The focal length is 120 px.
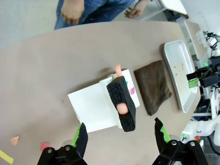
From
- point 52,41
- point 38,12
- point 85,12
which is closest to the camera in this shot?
point 52,41

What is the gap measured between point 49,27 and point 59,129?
3.579 ft

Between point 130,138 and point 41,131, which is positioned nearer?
point 41,131

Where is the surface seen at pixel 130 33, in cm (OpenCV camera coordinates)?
(7.2, -18.3, 42.1)

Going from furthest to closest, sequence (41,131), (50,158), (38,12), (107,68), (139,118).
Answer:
(38,12)
(139,118)
(107,68)
(41,131)
(50,158)

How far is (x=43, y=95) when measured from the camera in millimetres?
244

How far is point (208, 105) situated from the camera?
65.45 inches

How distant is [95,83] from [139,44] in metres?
0.24

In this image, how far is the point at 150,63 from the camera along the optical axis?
440 mm

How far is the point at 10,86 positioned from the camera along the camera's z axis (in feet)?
0.67

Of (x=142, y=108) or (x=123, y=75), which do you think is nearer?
(x=123, y=75)

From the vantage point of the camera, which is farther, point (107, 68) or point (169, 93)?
point (169, 93)

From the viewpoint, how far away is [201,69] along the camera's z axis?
0.38m

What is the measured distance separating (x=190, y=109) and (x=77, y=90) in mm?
680

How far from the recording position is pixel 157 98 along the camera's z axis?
0.44 m

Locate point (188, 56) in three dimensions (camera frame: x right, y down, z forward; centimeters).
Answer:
(49.6, -17.5, 66.9)

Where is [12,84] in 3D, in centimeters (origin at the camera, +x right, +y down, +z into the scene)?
(-20.6, 0.1, 20.9)

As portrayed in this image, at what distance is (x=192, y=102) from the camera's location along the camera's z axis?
603mm

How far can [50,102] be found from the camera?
25.2 cm

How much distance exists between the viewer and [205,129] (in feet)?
2.08

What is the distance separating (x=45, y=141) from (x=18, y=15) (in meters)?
1.22

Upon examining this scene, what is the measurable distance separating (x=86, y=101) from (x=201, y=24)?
3.65 metres

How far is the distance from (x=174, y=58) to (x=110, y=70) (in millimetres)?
423
